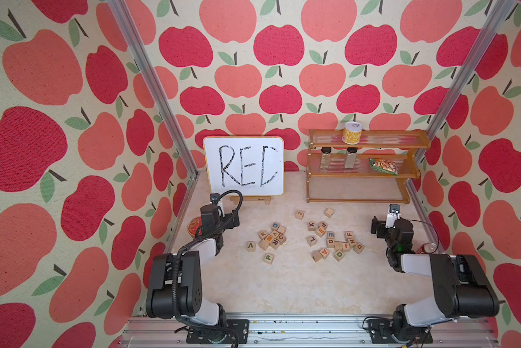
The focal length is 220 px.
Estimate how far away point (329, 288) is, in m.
0.84
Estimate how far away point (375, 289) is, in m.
0.85
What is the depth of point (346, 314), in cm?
79.5
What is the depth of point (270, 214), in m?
1.07
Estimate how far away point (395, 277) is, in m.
0.87
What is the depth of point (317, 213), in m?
1.05
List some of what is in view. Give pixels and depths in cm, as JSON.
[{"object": "green snack packet", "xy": [386, 166], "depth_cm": 96.5}, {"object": "wooden block letter P", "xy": [268, 258], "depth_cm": 88.9}, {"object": "plain wooden block near A", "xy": [316, 256], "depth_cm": 90.9}, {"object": "wooden two-tier shelf", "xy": [383, 153], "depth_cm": 117.1}]
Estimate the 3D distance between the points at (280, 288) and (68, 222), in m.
0.66
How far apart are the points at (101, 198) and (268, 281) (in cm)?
60.2
